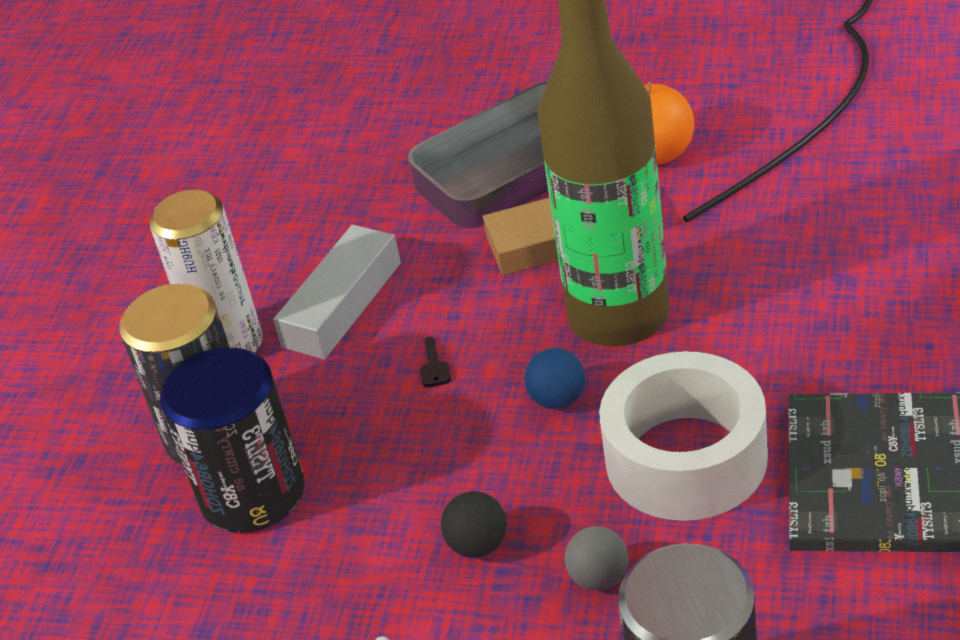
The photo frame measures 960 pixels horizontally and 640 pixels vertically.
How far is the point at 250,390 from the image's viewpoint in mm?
1102

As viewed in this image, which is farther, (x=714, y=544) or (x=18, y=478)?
(x=18, y=478)

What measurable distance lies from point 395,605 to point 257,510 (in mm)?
118

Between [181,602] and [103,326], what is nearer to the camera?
[181,602]

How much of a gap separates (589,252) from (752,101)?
1.057 feet

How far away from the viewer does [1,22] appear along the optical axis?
1.704 m

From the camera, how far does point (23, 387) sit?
1.301 m

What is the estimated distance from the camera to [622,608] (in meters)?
0.937

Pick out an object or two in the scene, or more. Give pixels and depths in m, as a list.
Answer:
- block (337, 291): 1.285 m

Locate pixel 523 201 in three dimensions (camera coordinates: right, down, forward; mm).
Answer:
(35, -95, 1377)

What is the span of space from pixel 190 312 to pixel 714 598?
0.417 m

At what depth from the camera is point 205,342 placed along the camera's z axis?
1.143m

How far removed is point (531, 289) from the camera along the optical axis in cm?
130.2

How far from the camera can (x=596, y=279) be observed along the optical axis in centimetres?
120.2

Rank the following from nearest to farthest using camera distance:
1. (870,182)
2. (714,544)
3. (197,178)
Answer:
1. (714,544)
2. (870,182)
3. (197,178)

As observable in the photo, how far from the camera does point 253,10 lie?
1.654 m

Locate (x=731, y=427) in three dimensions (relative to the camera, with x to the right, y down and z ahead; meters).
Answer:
(0.170, 0.073, 1.162)

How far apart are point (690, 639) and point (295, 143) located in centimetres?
70.9
